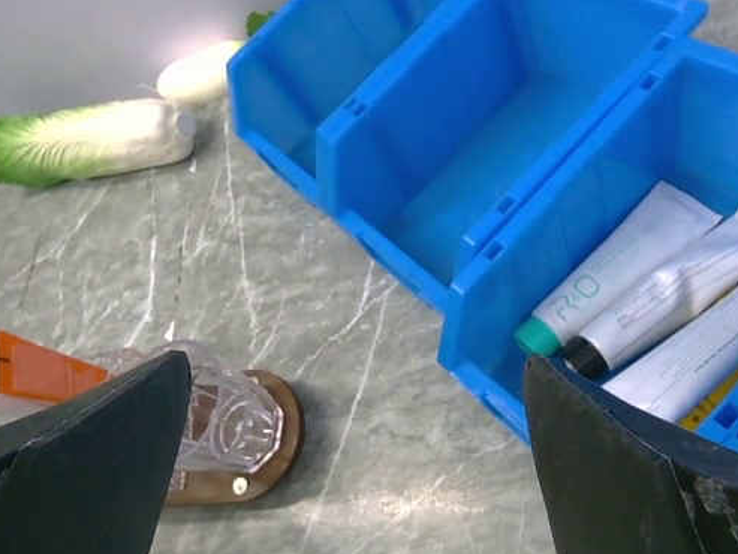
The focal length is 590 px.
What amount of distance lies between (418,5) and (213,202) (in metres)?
0.281

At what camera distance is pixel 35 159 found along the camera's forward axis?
67.7cm

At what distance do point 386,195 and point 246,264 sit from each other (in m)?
0.159

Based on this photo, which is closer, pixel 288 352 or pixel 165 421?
pixel 165 421

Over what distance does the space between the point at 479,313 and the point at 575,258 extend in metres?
0.094

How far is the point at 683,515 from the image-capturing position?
7.0 cm

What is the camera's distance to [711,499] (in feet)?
0.210

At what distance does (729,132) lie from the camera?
35.6 centimetres

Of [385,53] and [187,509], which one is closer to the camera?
[187,509]

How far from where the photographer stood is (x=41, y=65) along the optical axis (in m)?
0.693

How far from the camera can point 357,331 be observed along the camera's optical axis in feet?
1.567

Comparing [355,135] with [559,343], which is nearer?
[559,343]

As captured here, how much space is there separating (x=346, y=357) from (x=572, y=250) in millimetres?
192

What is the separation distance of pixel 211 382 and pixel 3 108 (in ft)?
1.808

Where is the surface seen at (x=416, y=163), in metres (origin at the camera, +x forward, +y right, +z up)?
(0.487, 0.039, 0.093)

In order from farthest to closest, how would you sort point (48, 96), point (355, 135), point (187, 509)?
point (48, 96), point (187, 509), point (355, 135)

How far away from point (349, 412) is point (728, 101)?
0.323 meters

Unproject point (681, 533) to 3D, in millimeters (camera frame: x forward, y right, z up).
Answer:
(70, 38, -32)

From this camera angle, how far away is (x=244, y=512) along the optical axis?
44.8 centimetres

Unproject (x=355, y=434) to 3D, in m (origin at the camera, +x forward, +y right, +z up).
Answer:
(0.440, -0.010, -0.119)

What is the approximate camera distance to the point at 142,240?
0.631 meters

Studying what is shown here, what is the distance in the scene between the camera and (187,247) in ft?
1.963

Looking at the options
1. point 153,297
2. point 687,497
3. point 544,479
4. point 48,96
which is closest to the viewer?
point 687,497
